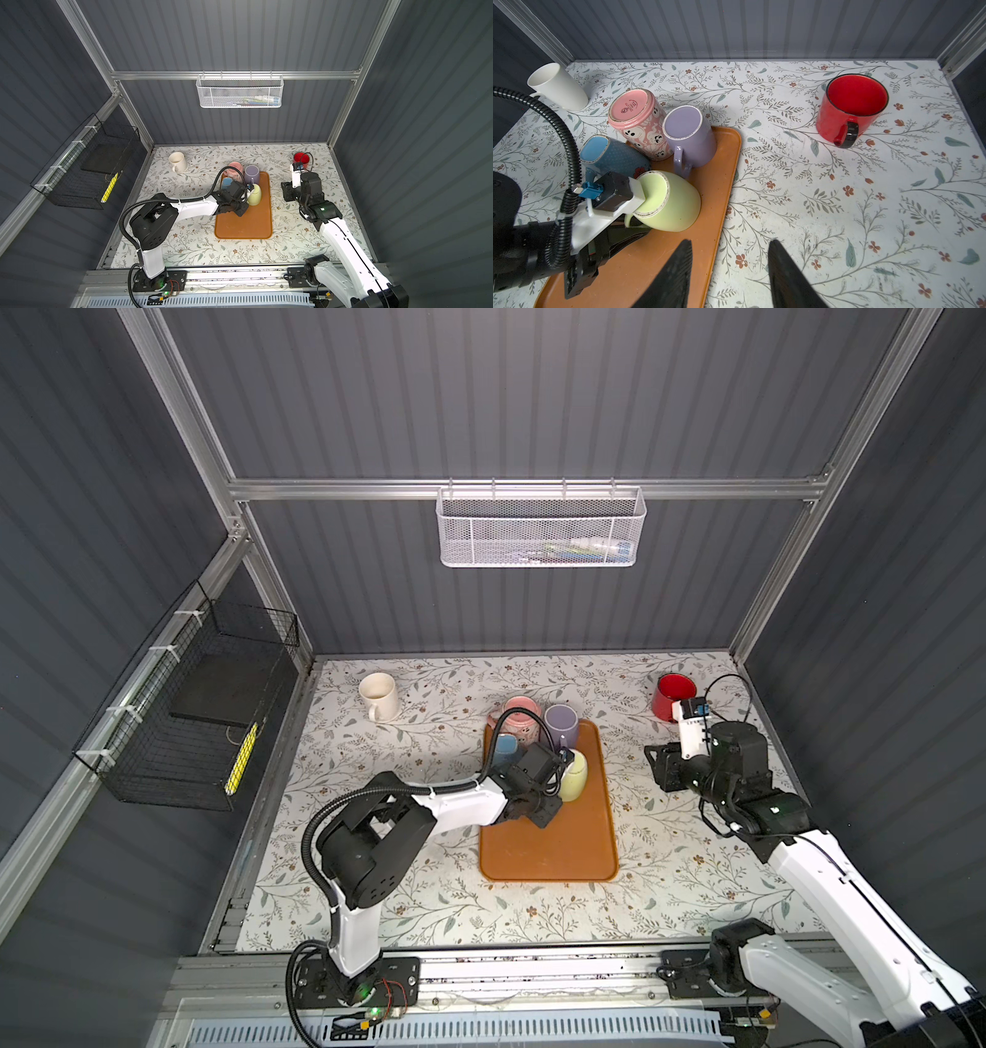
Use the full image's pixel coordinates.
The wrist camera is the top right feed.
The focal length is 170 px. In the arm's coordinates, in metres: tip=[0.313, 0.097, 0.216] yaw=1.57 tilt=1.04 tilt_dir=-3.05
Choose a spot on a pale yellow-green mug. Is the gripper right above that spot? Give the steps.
Pale yellow-green mug: at (676, 205)
Going straight down, the gripper lands at: (748, 260)
Offset right in the picture ≈ -0.092 m
Offset up in the picture ≈ 0.060 m
Picture right, in the arm's axes = (cos(yaw), sin(yaw)) = (cos(1.57), sin(1.57)) = (0.001, 1.000)
Picture up, in the arm's axes = (-sin(yaw), cos(yaw)) = (-1.000, 0.001)
Move = offset right × picture right + offset up × picture up = -0.092 × (0.001, 1.000) + 0.060 × (-1.000, 0.001) = (-0.060, -0.092) m
Target = tip + move = (0.313, 0.097) + (-0.060, -0.092) = (0.253, 0.005) m
Length of the move = √((-0.060)² + (-0.092)²) = 0.110 m
Lined up (within 0.02 m)? 0.110 ≥ 0.02, so no
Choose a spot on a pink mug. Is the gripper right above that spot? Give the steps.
Pink mug: at (638, 125)
Going straight down, the gripper lands at: (748, 260)
Offset right in the picture ≈ -0.164 m
Offset up in the picture ≈ 0.178 m
Picture right, in the arm's axes = (cos(yaw), sin(yaw)) = (cos(1.57), sin(1.57)) = (0.001, 1.000)
Picture up, in the arm's axes = (-sin(yaw), cos(yaw)) = (-1.000, 0.001)
Move = offset right × picture right + offset up × picture up = -0.164 × (0.001, 1.000) + 0.178 × (-1.000, 0.001) = (-0.178, -0.164) m
Target = tip + move = (0.313, 0.097) + (-0.178, -0.164) = (0.135, -0.067) m
Length of the move = √((-0.178)² + (-0.164)²) = 0.242 m
Lined up (within 0.02 m)? 0.242 ≥ 0.02, so no
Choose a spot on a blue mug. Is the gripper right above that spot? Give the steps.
Blue mug: at (613, 157)
Going straight down, the gripper lands at: (748, 260)
Offset right in the picture ≈ -0.210 m
Offset up in the picture ≈ 0.137 m
Picture right, in the arm's axes = (cos(yaw), sin(yaw)) = (cos(1.57), sin(1.57)) = (0.001, 1.000)
Picture up, in the arm's axes = (-sin(yaw), cos(yaw)) = (-1.000, 0.001)
Move = offset right × picture right + offset up × picture up = -0.210 × (0.001, 1.000) + 0.137 × (-1.000, 0.001) = (-0.137, -0.210) m
Target = tip + move = (0.313, 0.097) + (-0.137, -0.210) = (0.176, -0.113) m
Length of the move = √((-0.137)² + (-0.210)²) = 0.251 m
Lined up (within 0.02 m)? 0.251 ≥ 0.02, so no
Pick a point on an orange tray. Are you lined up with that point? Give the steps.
Orange tray: at (642, 264)
Going straight down, the gripper lands at: (748, 260)
Offset right in the picture ≈ -0.175 m
Offset up in the picture ≈ -0.003 m
Picture right, in the arm's axes = (cos(yaw), sin(yaw)) = (cos(1.57), sin(1.57)) = (0.001, 1.000)
Picture up, in the arm's axes = (-sin(yaw), cos(yaw)) = (-1.000, 0.001)
Move = offset right × picture right + offset up × picture up = -0.175 × (0.001, 1.000) + (-0.003) × (-1.000, 0.001) = (0.003, -0.175) m
Target = tip + move = (0.313, 0.097) + (0.003, -0.175) = (0.316, -0.078) m
Length of the move = √(0.003² + (-0.175)²) = 0.175 m
Lined up (within 0.02 m)? 0.175 ≥ 0.02, so no
